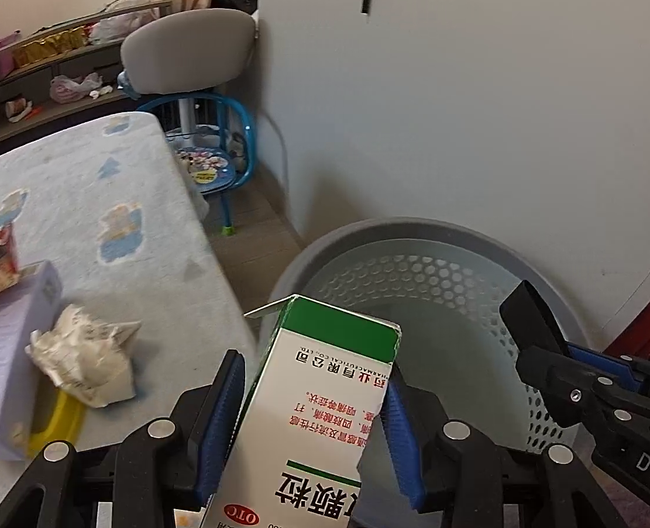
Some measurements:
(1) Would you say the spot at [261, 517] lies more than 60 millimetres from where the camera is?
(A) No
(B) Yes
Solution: B
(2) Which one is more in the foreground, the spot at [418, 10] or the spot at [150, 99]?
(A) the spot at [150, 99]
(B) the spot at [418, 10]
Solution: B
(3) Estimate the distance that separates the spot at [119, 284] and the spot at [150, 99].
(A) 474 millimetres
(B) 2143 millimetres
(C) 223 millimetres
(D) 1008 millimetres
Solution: D
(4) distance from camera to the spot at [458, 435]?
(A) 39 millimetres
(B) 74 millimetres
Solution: B
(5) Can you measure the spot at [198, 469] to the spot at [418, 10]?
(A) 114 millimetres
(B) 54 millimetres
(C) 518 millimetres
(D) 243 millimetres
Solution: C
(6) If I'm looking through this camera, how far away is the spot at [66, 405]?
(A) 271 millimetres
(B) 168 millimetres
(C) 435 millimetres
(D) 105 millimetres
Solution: B
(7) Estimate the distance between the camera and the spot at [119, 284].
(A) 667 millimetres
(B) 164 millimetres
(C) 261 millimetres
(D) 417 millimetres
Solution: C
